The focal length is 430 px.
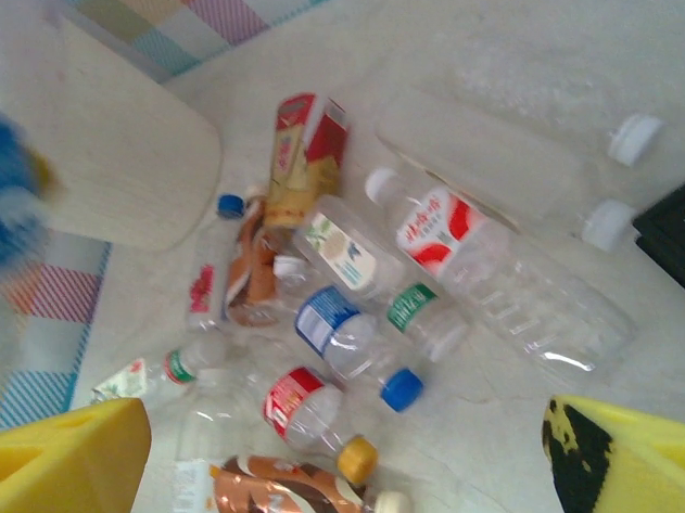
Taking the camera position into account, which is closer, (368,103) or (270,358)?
(270,358)

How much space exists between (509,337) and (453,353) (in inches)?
2.86

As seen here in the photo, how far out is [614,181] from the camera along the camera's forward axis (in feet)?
0.98

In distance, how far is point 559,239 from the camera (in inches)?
12.20

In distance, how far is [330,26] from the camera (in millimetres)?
537

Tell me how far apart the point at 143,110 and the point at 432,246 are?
0.39 m

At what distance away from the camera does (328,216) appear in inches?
14.23

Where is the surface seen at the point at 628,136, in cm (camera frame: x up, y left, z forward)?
(7.8, -18.4, 27.4)

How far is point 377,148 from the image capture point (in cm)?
43.6

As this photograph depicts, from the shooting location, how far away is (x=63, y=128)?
1.386ft

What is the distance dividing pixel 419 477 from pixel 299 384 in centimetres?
11.7

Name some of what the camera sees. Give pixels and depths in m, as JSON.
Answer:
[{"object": "blue-capped bottle", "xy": [343, 344], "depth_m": 0.333}]

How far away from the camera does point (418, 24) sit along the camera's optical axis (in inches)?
17.69

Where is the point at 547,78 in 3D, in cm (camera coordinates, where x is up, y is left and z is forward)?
(14.5, -16.7, 34.7)

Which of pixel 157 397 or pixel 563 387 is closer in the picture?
pixel 563 387

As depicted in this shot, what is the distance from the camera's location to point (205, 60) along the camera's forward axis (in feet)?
2.35

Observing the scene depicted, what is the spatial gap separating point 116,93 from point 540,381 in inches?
19.78

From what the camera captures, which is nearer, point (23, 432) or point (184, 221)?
point (23, 432)
